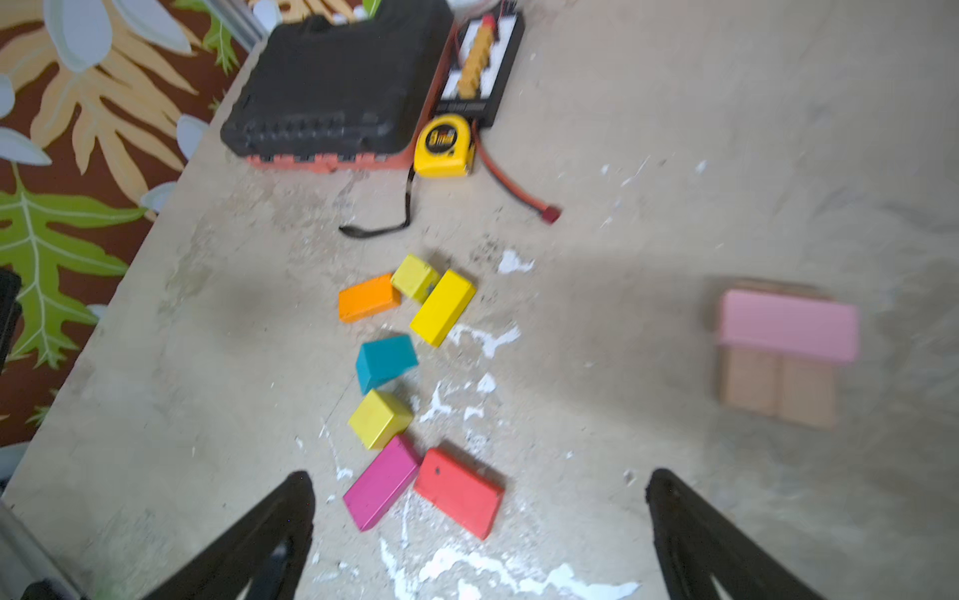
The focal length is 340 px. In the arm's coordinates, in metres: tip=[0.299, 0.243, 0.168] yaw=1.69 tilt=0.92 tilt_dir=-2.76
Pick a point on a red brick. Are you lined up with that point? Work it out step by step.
Red brick: at (460, 490)
Where the gripper would land if lowered straight down: (550, 468)
Offset right in the picture ≈ -0.060 m
Offset up in the picture ≈ -0.013 m
Picture right, in the arm's axes = (cos(yaw), sin(yaw)) = (cos(1.69), sin(1.69)) = (-0.119, 0.993)
Picture up, in the arm's axes = (-sin(yaw), cos(yaw)) = (-0.993, -0.119)
Move = offset right * picture right + offset up * picture up = -0.060 * (-0.119, 0.993) + (-0.013) * (-0.993, -0.119) = (0.020, -0.058) m
Goal = tip + move = (0.299, 0.243) + (0.020, -0.058) = (0.319, 0.185) m
Distance to move = sqrt(0.020^2 + (-0.058)^2) = 0.061 m
Lined up (within 0.02 m)? 0.061 >= 0.02, so no
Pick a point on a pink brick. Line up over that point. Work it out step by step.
Pink brick: at (788, 324)
Where the gripper would land if lowered straight down: (550, 468)
Offset right in the picture ≈ 0.144 m
Offset up in the picture ≈ 0.070 m
Picture right, in the arm's axes = (cos(yaw), sin(yaw)) = (cos(1.69), sin(1.69)) = (-0.119, 0.993)
Picture up, in the arm's axes = (-sin(yaw), cos(yaw)) = (-0.993, -0.119)
Move = offset right * picture right + offset up * picture up = 0.144 * (-0.119, 0.993) + 0.070 * (-0.993, -0.119) = (-0.087, 0.135) m
Goal = tip + move = (0.299, 0.243) + (-0.087, 0.135) = (0.212, 0.378) m
Distance to move = sqrt((-0.087)^2 + 0.135^2) = 0.161 m
Already lined up (within 0.02 m)? 0.161 >= 0.02, so no
